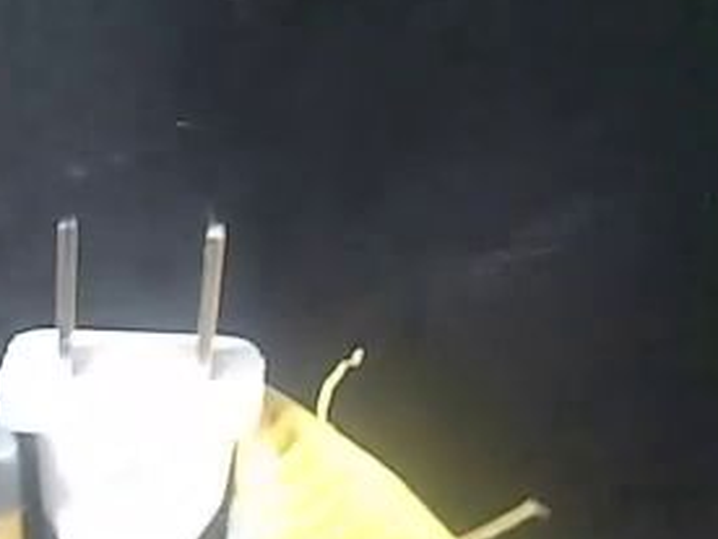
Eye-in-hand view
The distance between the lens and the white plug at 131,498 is 120mm.
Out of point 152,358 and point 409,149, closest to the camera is point 152,358.
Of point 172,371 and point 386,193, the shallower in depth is point 172,371.
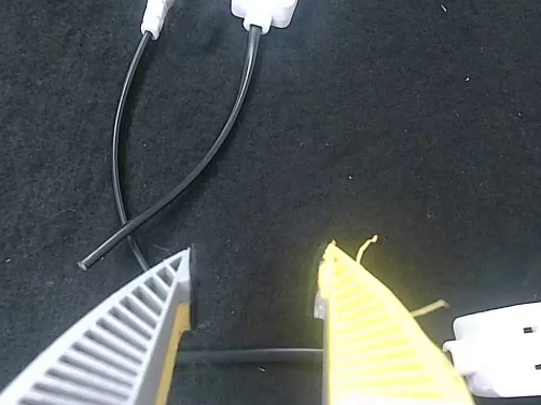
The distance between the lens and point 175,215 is 194mm.
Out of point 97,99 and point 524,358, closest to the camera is point 524,358.
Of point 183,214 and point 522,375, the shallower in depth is point 522,375.
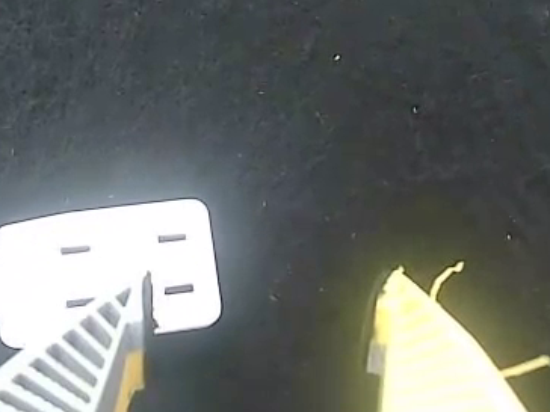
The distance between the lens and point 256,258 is 187mm.
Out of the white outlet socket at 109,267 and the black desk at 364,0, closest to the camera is the white outlet socket.
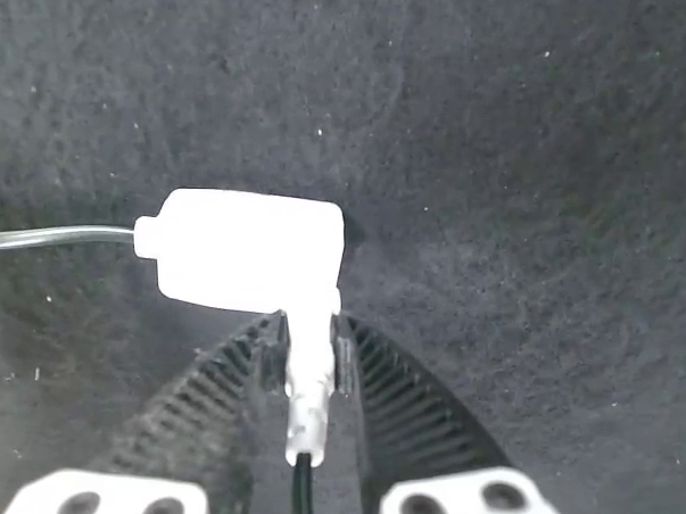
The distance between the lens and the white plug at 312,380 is 121mm.
